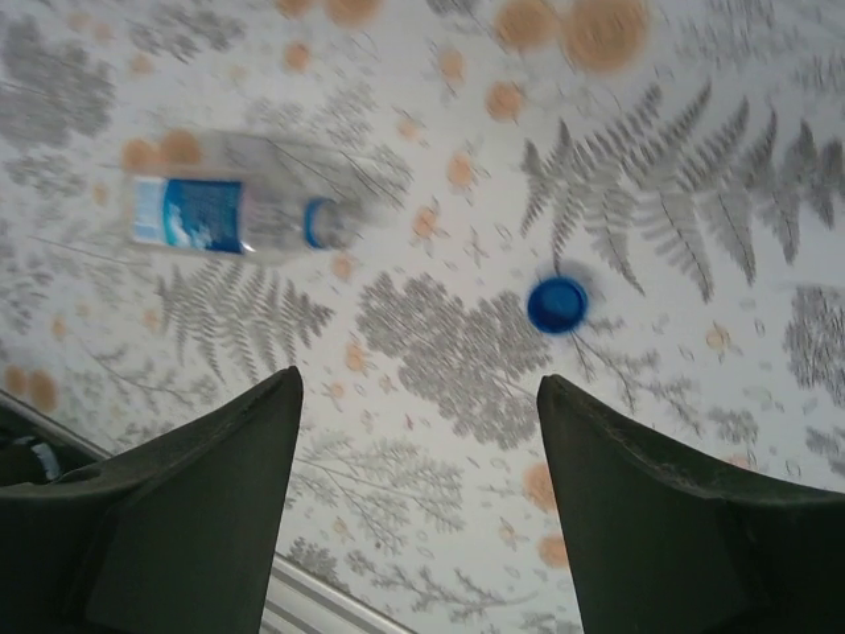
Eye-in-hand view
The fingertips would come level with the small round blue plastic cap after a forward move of 10.0 cm.
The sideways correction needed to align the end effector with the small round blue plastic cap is 7.1 cm right.
